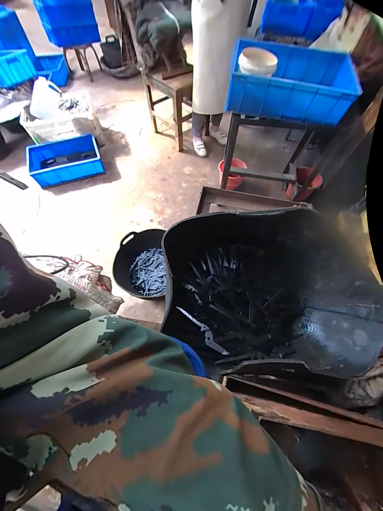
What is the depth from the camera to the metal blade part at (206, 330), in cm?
44.1
